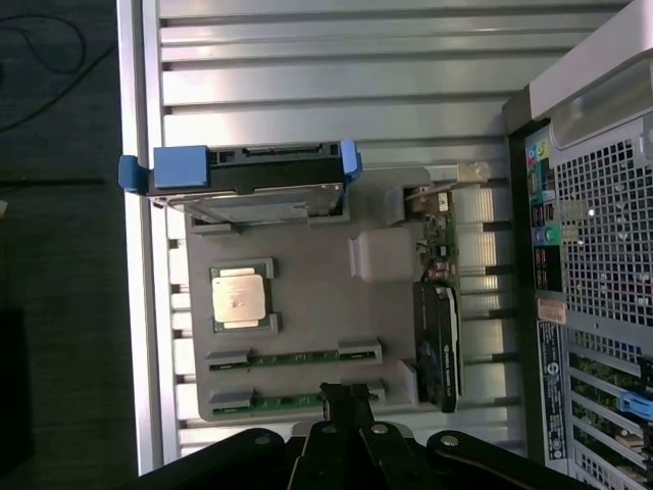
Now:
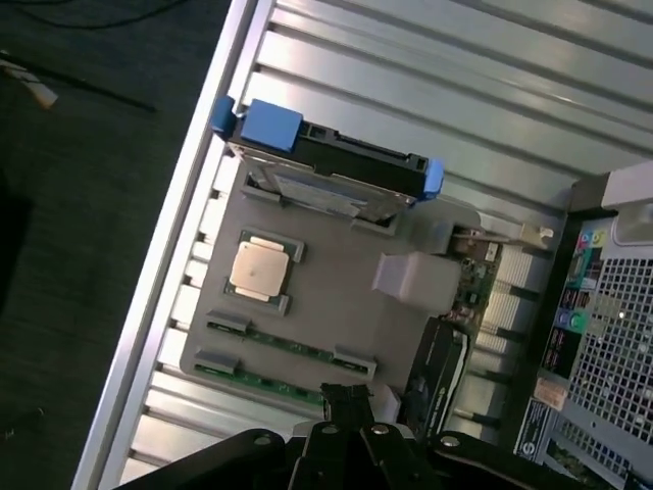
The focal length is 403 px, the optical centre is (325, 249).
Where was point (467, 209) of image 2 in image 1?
[412, 168]
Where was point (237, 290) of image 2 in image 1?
[226, 325]
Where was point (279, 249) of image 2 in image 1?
[250, 273]
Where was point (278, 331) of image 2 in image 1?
[279, 349]
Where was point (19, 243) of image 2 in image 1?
[24, 354]
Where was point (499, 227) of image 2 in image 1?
[449, 173]
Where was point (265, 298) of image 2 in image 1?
[255, 323]
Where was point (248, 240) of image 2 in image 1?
[218, 275]
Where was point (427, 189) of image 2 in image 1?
[346, 171]
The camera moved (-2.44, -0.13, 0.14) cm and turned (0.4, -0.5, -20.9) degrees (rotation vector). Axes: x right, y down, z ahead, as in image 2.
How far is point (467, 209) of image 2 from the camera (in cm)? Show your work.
Same point in image 1: (412, 168)
Lens distortion: small
Corrected for the turn = (412, 168) rotated by (-0.4, 0.5, 20.9) degrees = (438, 208)
Parallax in x = 438 - 467 = -29 px
Pixels from centre = 438 - 325 = 113 px
Depth = (focal length * move right - pixels from centre * move ahead) / parallax = (403 * (-2.44) - 113 * 0.14) / (-29) = (-983.32 - 15.82) / (-29) = -999.14 / (-29) = 34.5 cm
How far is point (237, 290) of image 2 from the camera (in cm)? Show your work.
Same point in image 1: (226, 325)
Lens distortion: small
Corrected for the turn = (226, 325) rotated by (-0.4, 0.5, 20.9) degrees = (208, 288)
Parallax in x = 208 - 237 = -29 px
Pixels from centre = 208 - 325 = -117 px
Depth = (focal length * move right - pixels from centre * move ahead) / parallax = (403 * (-2.44) - (-117) * 0.14) / (-29) = (-983.32 - (-16.38)) / (-29) = -966.94 / (-29) = 33.3 cm
